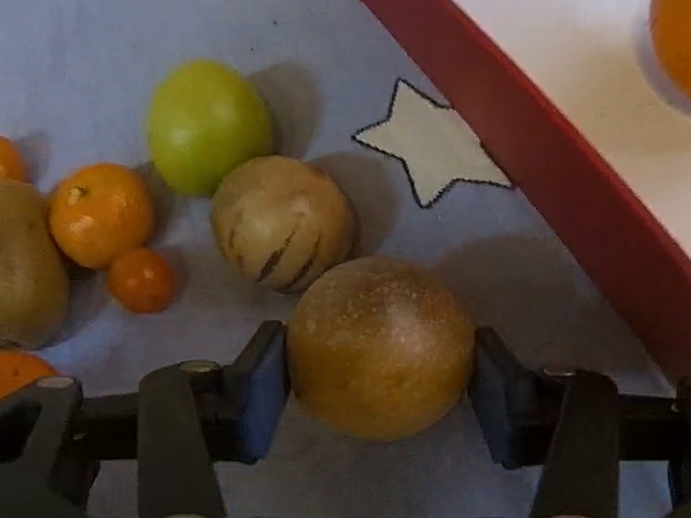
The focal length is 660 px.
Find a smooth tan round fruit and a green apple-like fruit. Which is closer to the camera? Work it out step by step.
Smooth tan round fruit: pixel (380, 343), depth: about 11.9 cm
Green apple-like fruit: pixel (209, 120), depth: about 21.1 cm
Comparison: 11.9 < 21.1
Answer: smooth tan round fruit
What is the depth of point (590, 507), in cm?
6.0
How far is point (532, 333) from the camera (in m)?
0.186
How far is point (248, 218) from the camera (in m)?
0.189
